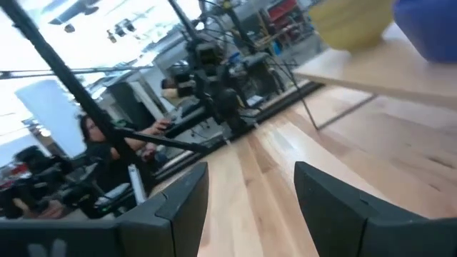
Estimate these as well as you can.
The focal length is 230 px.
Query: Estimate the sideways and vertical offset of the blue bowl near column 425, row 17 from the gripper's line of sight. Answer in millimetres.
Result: 133 mm right, 73 mm up
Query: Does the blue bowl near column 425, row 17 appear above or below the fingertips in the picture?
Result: above
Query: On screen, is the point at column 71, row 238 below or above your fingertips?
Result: below
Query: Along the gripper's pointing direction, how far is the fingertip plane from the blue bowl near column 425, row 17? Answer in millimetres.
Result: roughly 92 mm
